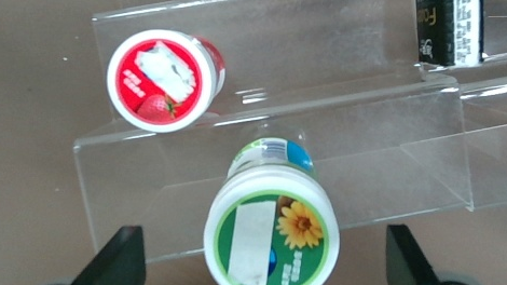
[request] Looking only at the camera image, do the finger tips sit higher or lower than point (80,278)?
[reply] Higher
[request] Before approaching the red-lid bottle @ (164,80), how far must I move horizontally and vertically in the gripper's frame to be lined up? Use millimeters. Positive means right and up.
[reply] [-58, 48]
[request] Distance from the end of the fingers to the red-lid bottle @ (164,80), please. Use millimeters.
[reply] 101
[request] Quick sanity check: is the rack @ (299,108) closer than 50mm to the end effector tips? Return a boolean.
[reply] False
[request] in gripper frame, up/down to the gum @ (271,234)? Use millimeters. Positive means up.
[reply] -4
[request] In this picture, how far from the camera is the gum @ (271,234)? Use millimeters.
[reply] 159
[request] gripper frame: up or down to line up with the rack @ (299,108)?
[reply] up
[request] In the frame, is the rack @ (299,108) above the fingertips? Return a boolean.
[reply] True
